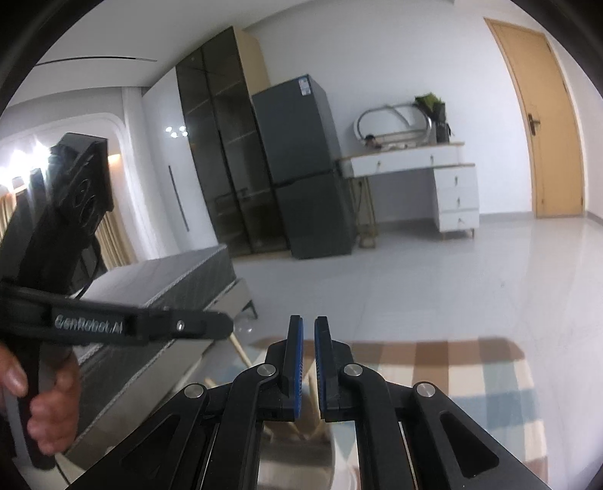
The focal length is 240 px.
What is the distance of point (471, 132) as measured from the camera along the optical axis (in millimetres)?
1496

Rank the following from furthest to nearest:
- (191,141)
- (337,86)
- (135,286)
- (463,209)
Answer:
(191,141) → (337,86) → (463,209) → (135,286)

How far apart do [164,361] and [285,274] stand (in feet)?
3.79

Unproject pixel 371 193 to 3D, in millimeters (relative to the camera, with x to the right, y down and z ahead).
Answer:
(608, -458, 1973)

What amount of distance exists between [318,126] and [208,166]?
113.2 centimetres

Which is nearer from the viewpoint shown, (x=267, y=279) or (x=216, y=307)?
(x=216, y=307)

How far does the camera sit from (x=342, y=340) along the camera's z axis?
92.6 cm

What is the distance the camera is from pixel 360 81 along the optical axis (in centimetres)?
168.5

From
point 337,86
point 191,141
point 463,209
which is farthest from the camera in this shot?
point 191,141

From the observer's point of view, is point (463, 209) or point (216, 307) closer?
point (216, 307)

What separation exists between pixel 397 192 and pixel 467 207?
27.91 inches

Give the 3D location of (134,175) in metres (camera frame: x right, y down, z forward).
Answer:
(-1.945, -0.849, 2.146)

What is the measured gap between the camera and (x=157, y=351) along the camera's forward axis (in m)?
0.68

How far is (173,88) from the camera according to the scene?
5.988 ft

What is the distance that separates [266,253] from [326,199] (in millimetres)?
809

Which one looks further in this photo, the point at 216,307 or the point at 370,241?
the point at 370,241

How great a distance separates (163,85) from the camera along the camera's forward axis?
1.84m

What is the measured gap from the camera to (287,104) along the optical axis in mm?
1496

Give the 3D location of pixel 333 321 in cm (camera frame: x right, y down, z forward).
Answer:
(15.1, 36.3, 106.4)

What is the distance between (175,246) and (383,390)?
2936 millimetres

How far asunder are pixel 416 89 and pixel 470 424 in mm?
2271

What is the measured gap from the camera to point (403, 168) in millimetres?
1447

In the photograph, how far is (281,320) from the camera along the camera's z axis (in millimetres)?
1183
